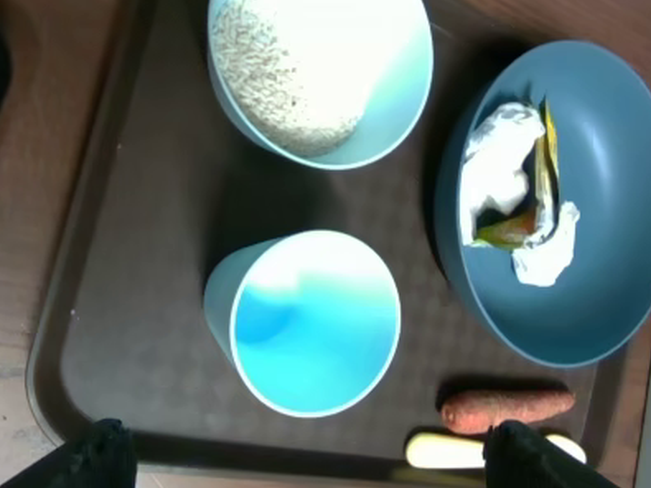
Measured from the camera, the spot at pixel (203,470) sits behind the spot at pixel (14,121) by 0.036 m.
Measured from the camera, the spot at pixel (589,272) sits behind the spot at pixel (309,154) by 0.115 m.
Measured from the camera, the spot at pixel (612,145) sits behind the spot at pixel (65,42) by 0.143 m.
